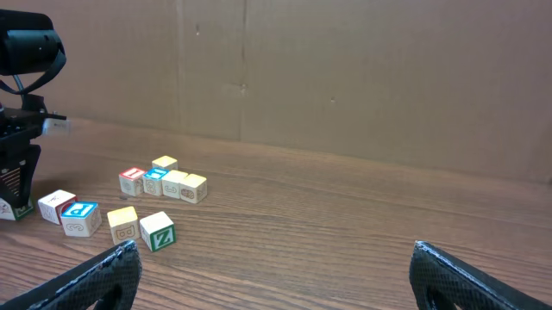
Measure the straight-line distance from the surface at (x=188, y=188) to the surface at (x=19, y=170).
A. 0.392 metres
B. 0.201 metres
B.
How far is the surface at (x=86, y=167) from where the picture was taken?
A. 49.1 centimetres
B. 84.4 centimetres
A.
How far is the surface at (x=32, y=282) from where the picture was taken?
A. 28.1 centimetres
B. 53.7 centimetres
A.
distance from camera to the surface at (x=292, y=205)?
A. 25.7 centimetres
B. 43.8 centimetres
B.
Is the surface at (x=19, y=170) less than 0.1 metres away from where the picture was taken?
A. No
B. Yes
A.
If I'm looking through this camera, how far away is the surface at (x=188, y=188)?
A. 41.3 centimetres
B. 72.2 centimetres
A.
